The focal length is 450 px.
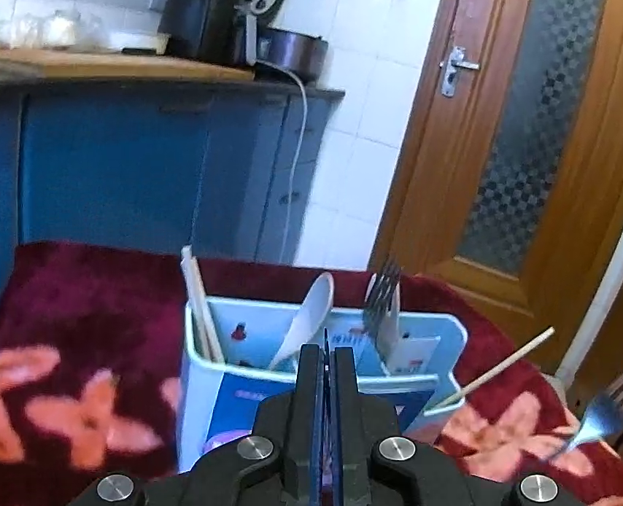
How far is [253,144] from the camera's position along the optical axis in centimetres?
113.4

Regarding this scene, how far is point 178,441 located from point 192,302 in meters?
0.109

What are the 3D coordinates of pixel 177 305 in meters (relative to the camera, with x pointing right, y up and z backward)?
(-0.138, -0.055, -0.447)

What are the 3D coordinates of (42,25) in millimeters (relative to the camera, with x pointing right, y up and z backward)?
(-556, 458, -715)

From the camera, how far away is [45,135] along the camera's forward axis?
53.0 cm

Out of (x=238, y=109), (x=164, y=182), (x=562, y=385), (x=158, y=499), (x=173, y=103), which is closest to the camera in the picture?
(x=158, y=499)

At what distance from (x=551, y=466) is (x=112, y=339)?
1.338 feet

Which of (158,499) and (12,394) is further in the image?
(12,394)

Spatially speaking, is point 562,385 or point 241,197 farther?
point 562,385

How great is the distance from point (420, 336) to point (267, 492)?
26.7 cm

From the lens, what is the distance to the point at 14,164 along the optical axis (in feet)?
1.630

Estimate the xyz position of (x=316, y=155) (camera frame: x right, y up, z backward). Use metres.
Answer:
(0.019, 0.356, -1.625)

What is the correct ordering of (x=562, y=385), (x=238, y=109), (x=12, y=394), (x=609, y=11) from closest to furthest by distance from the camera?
(x=12, y=394)
(x=238, y=109)
(x=609, y=11)
(x=562, y=385)

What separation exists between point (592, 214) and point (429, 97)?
713 millimetres

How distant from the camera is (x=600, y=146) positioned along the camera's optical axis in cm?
127.9

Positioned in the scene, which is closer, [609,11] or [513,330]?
[609,11]

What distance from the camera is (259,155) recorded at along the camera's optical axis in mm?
1196

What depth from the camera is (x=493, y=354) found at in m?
0.486

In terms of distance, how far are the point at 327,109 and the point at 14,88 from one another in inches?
48.83

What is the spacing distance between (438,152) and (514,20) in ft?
1.793

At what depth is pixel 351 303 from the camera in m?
0.540

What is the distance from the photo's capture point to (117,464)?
272 mm

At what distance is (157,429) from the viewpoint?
11.94 inches
